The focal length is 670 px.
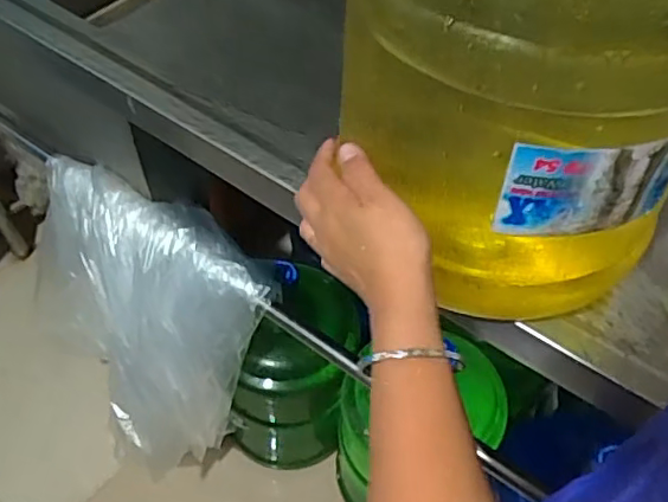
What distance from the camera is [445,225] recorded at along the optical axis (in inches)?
20.79

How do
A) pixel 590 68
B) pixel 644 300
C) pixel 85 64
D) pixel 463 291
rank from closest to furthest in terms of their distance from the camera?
pixel 590 68, pixel 463 291, pixel 644 300, pixel 85 64

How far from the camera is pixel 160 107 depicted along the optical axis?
2.175ft

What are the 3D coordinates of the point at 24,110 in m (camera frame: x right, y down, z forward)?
(-0.511, -0.231, 1.102)

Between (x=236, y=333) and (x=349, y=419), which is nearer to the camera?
(x=236, y=333)

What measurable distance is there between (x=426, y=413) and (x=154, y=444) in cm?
85.7

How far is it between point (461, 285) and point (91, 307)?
2.718 ft

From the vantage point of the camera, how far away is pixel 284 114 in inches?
26.94

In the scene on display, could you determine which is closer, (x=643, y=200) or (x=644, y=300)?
(x=643, y=200)

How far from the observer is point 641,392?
1.581 feet

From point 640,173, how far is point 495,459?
0.44 metres

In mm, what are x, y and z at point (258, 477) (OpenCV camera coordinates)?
(-148, 448, 1318)

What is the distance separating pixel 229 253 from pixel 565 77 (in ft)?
2.06

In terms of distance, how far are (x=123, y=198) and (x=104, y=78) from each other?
28.4 cm

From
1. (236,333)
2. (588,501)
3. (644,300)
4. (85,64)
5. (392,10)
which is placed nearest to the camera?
(588,501)

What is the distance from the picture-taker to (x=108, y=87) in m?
0.69

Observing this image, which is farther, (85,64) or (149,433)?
(149,433)

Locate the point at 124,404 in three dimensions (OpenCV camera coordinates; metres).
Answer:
(-0.332, 0.243, 1.060)

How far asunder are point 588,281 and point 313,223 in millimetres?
197

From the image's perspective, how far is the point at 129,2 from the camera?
53.75 inches

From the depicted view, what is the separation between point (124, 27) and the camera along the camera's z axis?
750 mm

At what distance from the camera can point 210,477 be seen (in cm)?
130.0

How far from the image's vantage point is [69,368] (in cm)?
150.4
